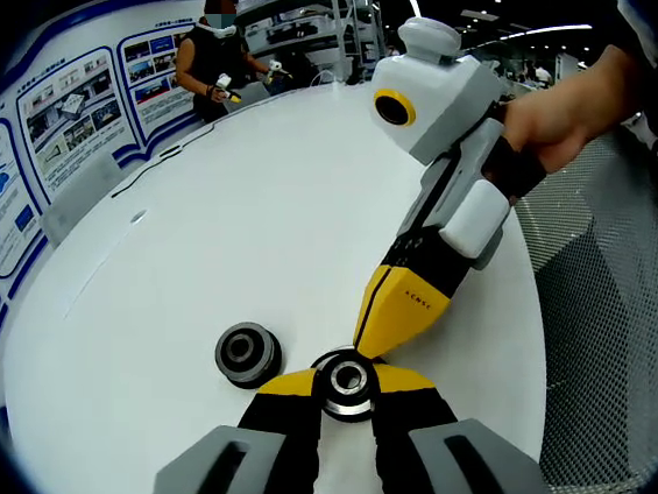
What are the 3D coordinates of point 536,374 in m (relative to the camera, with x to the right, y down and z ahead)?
(0.135, 0.083, 0.102)

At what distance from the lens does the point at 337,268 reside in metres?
0.202

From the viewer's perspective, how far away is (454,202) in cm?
9.2

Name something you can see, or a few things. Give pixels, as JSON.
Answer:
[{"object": "black rubber ring", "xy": [224, 358]}]

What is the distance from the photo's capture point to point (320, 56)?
8.849ft

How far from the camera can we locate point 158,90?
1.515 meters

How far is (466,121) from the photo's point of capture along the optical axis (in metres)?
0.101

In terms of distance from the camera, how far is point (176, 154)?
0.701 metres

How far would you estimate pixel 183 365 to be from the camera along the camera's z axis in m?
0.153

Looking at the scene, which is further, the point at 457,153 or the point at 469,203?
the point at 457,153

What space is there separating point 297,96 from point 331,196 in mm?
1117

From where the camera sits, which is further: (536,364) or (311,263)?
(311,263)

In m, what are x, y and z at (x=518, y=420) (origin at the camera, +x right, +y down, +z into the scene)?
(0.112, 0.103, 0.086)

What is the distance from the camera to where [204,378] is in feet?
0.473

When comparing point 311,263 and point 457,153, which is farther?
point 311,263

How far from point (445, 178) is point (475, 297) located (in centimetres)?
9.2

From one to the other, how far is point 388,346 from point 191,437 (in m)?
0.147

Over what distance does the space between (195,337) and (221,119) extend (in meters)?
1.214
